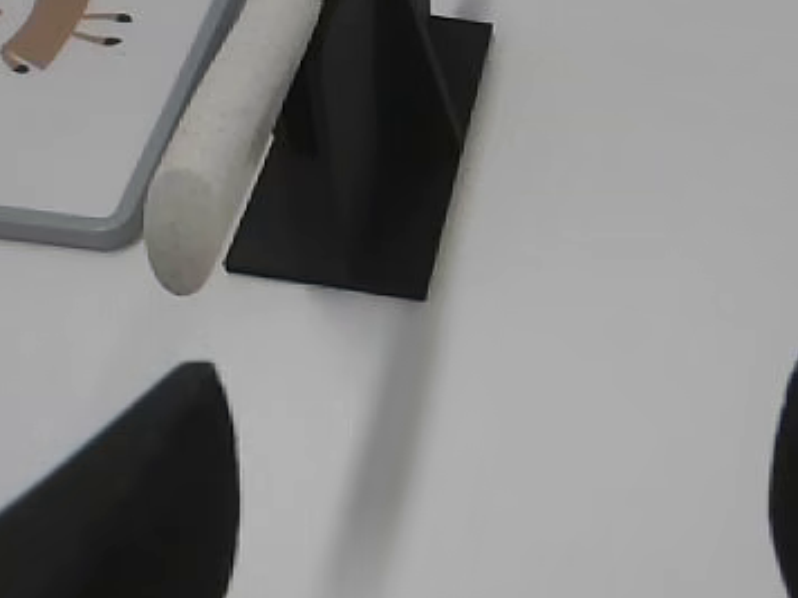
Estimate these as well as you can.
1. If the gripper's shell got scuffed by the handle, which side, left or right in the camera's view, would the scuff most likely be on?
left
2. For the handle to stay on its side of the gripper but get farther away, must it move left or right in the camera's view?
left
